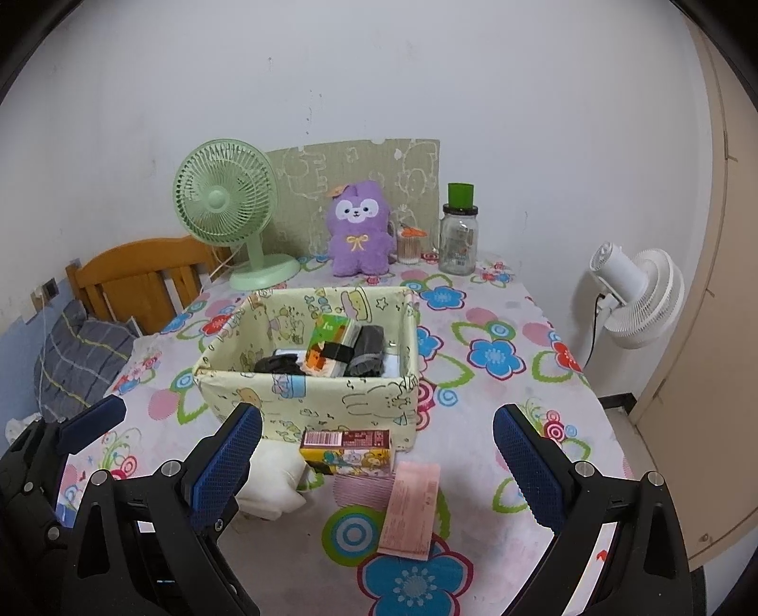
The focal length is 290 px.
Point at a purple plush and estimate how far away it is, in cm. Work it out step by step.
Pixel: (361, 244)
Edge pixels: (328, 230), (387, 226)
Span in the image = sqrt((387 - 328)**2 + (230 - 226)**2) = 59 px
Physical span ~ 12.3 cm
Distance = focal length * physical span / span in the image = 290 * 12.3 / 59 = 60.5 cm
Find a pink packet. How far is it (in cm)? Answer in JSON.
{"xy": [409, 522], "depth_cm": 19.1}
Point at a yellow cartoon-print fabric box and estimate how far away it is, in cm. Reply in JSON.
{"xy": [275, 319], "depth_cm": 35.5}
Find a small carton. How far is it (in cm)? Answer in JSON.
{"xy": [332, 452], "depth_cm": 21.1}
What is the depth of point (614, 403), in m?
1.018
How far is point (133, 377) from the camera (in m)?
0.347
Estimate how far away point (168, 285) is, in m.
0.779
